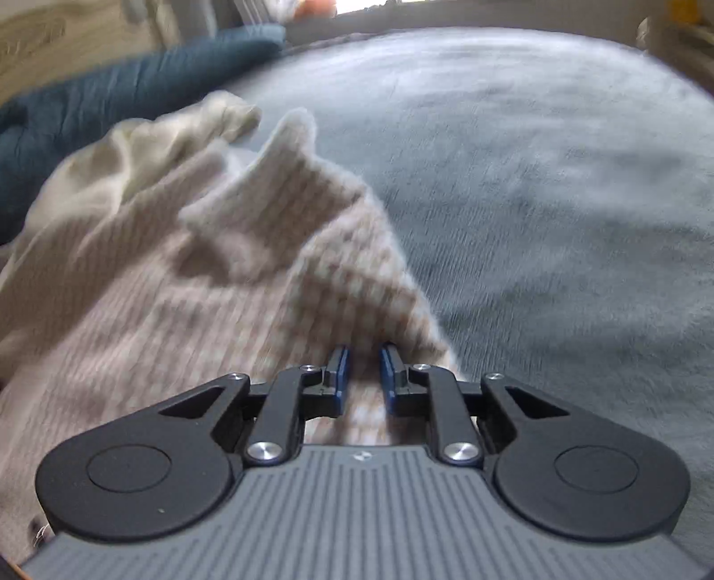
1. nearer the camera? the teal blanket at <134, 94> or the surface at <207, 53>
The teal blanket at <134, 94>.
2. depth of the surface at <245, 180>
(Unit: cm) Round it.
20 cm.
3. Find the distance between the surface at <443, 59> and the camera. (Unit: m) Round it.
0.52 m.
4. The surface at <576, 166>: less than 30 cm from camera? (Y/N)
Y.
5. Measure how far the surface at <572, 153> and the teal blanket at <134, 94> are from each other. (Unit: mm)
967 mm.
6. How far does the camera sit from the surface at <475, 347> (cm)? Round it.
14 cm.
